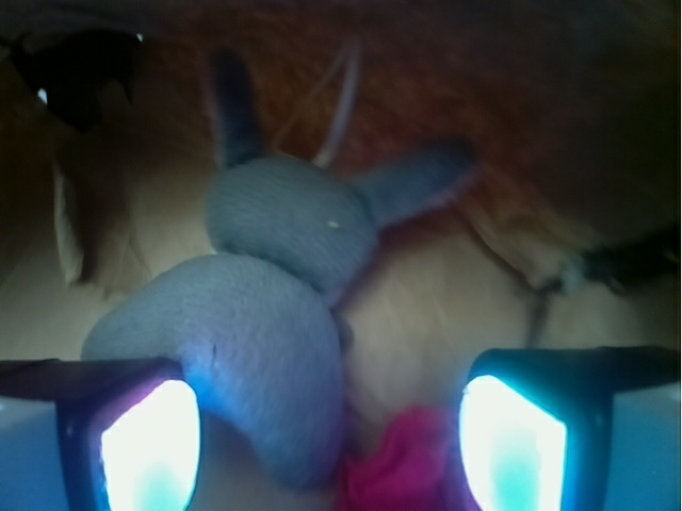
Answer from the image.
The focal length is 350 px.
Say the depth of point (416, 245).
Its depth is about 4 in.
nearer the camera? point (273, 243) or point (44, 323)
Point (273, 243), I think.
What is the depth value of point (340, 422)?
Estimated at 3 in.
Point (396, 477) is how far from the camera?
I'd estimate 3 in.
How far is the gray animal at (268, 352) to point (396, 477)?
About 2 in apart.
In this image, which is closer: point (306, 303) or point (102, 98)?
I'd say point (306, 303).
